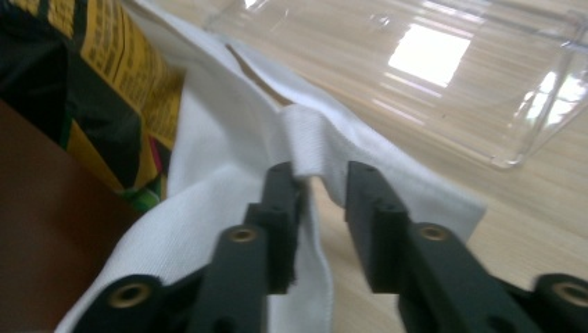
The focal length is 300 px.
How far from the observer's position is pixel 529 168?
0.549 ft

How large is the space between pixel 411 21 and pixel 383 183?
201mm

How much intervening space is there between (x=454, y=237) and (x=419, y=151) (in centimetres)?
12.2

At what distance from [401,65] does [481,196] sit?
0.340 feet

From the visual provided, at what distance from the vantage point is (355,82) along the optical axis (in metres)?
0.208

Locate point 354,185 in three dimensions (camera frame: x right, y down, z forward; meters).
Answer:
(0.018, 0.005, 0.090)

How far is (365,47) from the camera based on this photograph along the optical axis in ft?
0.736

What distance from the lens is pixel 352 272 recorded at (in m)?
0.150

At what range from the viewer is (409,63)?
21.2 centimetres

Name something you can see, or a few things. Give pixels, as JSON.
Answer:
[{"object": "white hem", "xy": [305, 142]}]

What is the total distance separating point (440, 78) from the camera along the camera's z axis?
0.204 metres

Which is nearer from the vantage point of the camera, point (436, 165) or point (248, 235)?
point (248, 235)

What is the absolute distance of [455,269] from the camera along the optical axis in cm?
5.5

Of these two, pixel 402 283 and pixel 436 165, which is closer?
pixel 402 283

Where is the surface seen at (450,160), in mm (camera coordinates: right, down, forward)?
(90, -4, 174)

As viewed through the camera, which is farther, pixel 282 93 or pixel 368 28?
pixel 368 28

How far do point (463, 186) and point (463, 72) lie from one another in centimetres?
8.7

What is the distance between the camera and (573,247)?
0.477 ft
